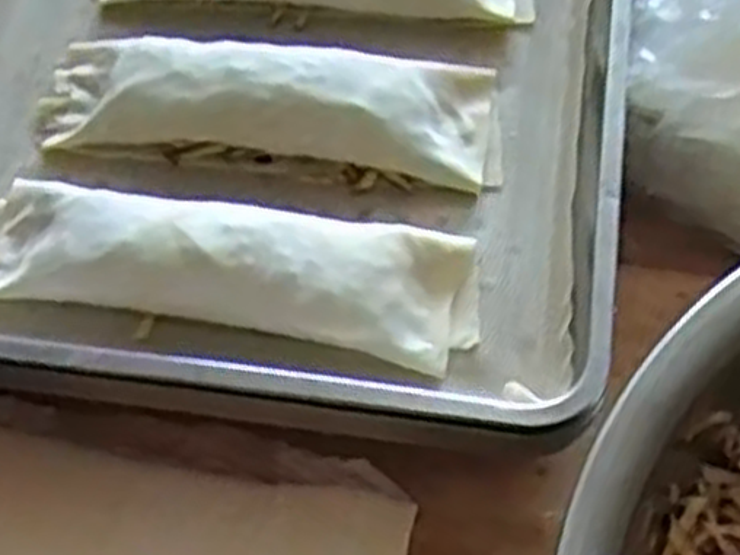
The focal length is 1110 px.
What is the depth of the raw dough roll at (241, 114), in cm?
63.2
